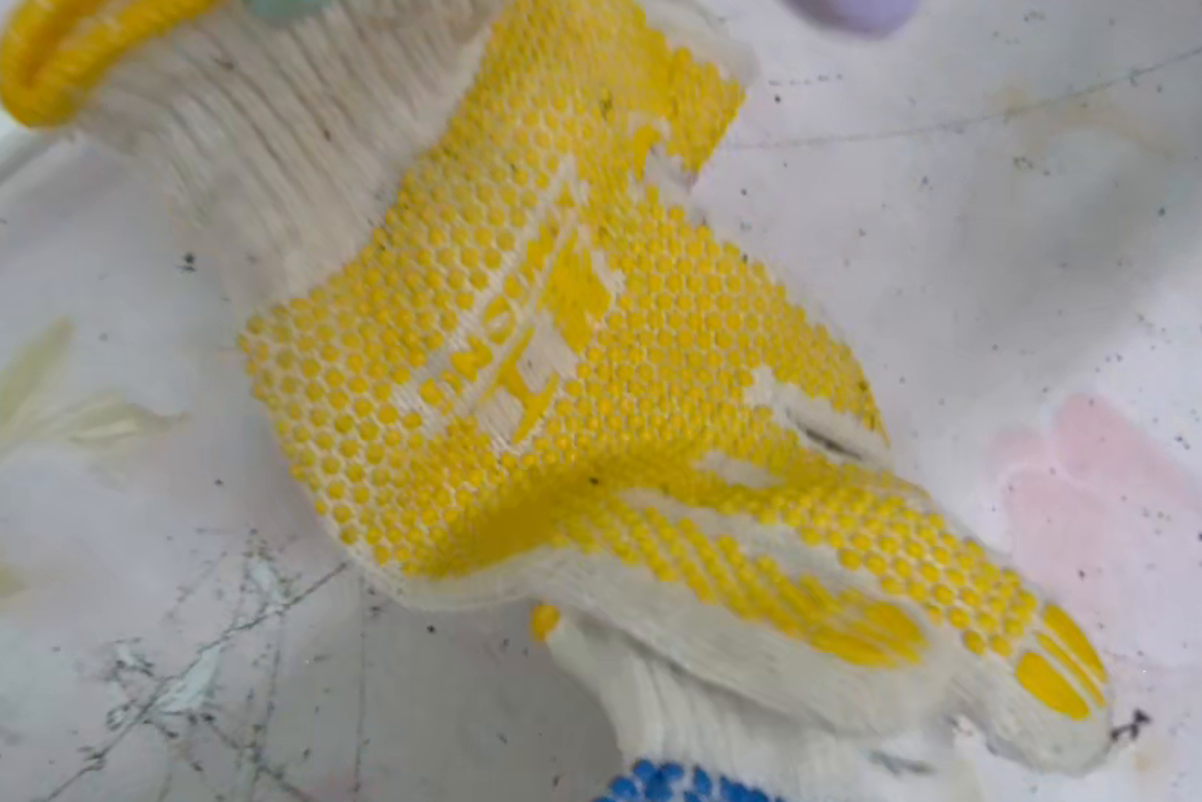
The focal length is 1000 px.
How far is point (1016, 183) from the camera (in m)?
0.272
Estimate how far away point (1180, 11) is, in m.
0.299
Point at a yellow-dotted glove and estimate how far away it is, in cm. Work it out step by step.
Pixel: (572, 418)
Endpoints: (343, 544), (731, 245)
Span in pixels = sqrt((731 - 343)^2 + (544 - 245)^2) = 490 px
Actual span ≈ 9.7 cm
Distance = focal length * actual span / span in pixels = 1000 * 9.7 / 490 = 19.8 cm
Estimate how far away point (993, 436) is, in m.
0.243
